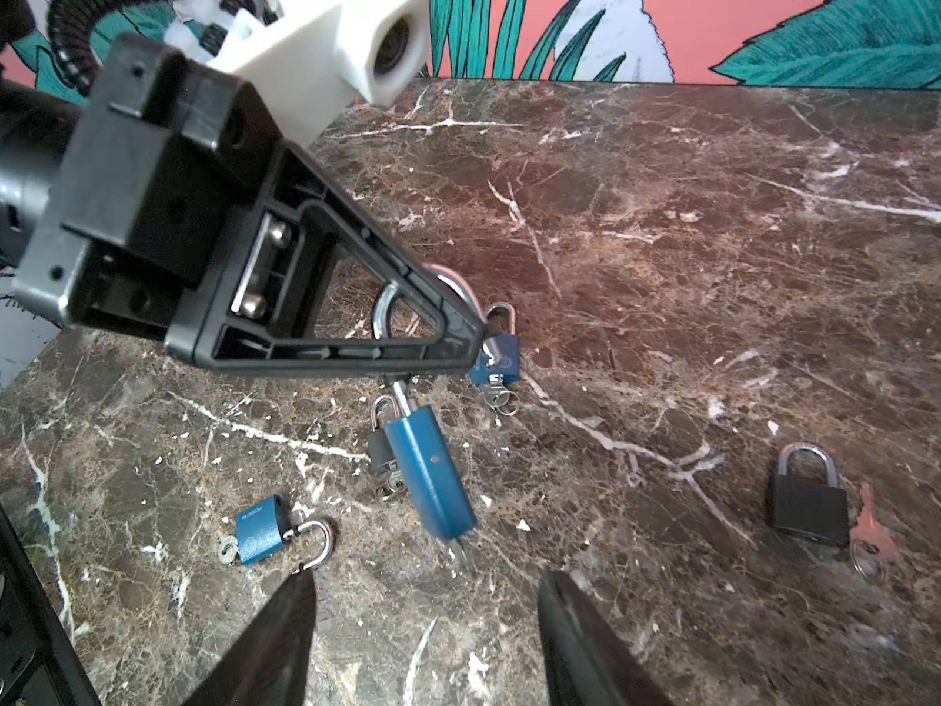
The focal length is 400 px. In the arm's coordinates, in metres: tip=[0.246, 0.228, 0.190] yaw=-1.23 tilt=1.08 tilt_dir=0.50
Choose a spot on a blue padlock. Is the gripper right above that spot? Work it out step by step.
Blue padlock: at (428, 477)
Where the gripper would land: (505, 626)
Gap right in the image ~ -0.001 m
Gap up in the image ~ 0.031 m
Image right, in the arm's axes = (cos(yaw), sin(yaw)) = (cos(-1.23), sin(-1.23)) = (0.334, -0.942)
Image up, in the arm's axes = (-sin(yaw), cos(yaw)) = (0.942, 0.334)
Move = gap right * image right + gap up * image up = -0.001 * (0.334, -0.942) + 0.031 * (0.942, 0.334) = (0.029, 0.011) m
Target = tip + move = (0.246, 0.228) + (0.029, 0.011) = (0.275, 0.239) m
Distance to move = sqrt(0.029**2 + 0.011**2) = 0.031 m
Lined up (within 0.02 m)? 0.031 >= 0.02, so no
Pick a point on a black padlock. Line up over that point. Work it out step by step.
Black padlock: at (807, 500)
Where the gripper would land: (505, 626)
Gap right in the image ~ 0.172 m
Gap up in the image ~ 0.050 m
Image right, in the arm's axes = (cos(yaw), sin(yaw)) = (cos(-1.23), sin(-1.23)) = (0.334, -0.942)
Image up, in the arm's axes = (-sin(yaw), cos(yaw)) = (0.942, 0.334)
Move = gap right * image right + gap up * image up = 0.172 * (0.334, -0.942) + 0.050 * (0.942, 0.334) = (0.105, -0.145) m
Target = tip + move = (0.246, 0.228) + (0.105, -0.145) = (0.351, 0.083) m
Distance to move = sqrt(0.105**2 + (-0.145)**2) = 0.179 m
Lined up before the move (within 0.02 m)? 0.179 >= 0.02, so no
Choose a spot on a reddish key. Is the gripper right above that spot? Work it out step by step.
Reddish key: at (867, 531)
Where the gripper would land: (505, 626)
Gap right in the image ~ 0.195 m
Gap up in the image ~ 0.036 m
Image right, in the arm's axes = (cos(yaw), sin(yaw)) = (cos(-1.23), sin(-1.23)) = (0.334, -0.942)
Image up, in the arm's axes = (-sin(yaw), cos(yaw)) = (0.942, 0.334)
Move = gap right * image right + gap up * image up = 0.195 * (0.334, -0.942) + 0.036 * (0.942, 0.334) = (0.099, -0.172) m
Target = tip + move = (0.246, 0.228) + (0.099, -0.172) = (0.345, 0.056) m
Distance to move = sqrt(0.099**2 + (-0.172)**2) = 0.198 m
Lined up (within 0.02 m)? 0.198 >= 0.02, so no
